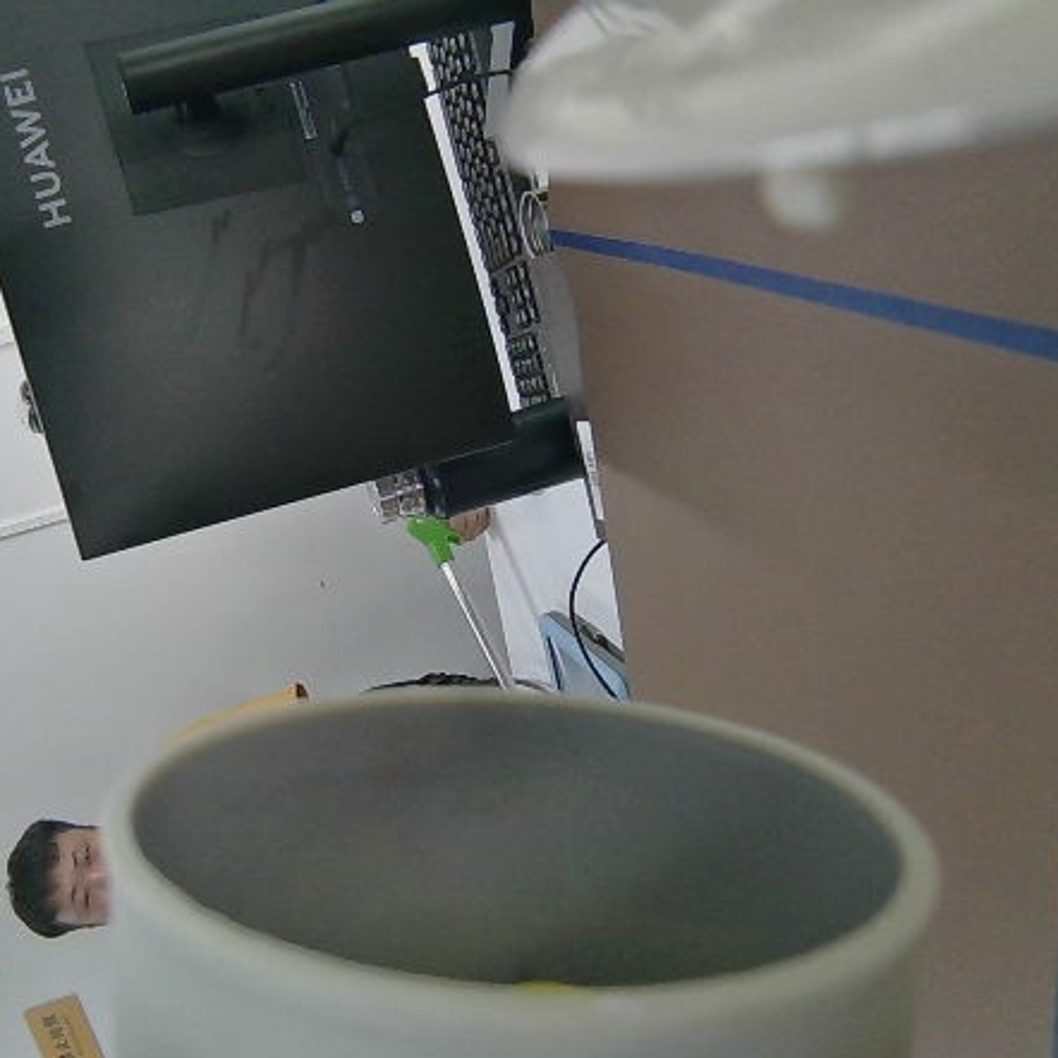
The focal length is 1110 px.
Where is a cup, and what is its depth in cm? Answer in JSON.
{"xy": [444, 920], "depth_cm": 15.3}
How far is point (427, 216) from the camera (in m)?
0.775
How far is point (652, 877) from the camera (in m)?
0.152
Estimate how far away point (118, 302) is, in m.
0.732
